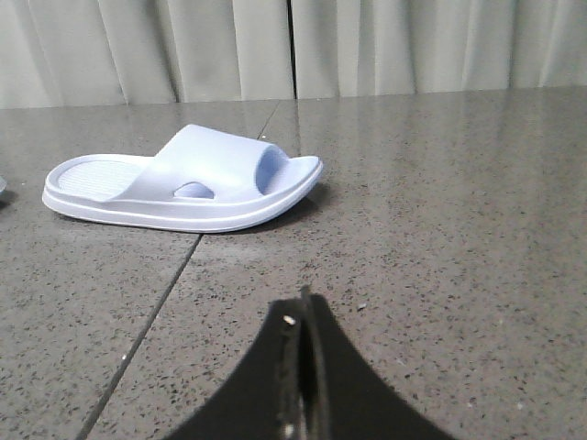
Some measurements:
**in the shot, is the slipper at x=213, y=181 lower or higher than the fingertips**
higher

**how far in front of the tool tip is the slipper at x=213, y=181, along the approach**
23.1 cm

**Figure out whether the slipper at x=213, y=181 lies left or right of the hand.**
left

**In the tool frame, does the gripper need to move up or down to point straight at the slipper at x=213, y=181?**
down

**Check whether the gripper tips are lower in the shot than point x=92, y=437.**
no

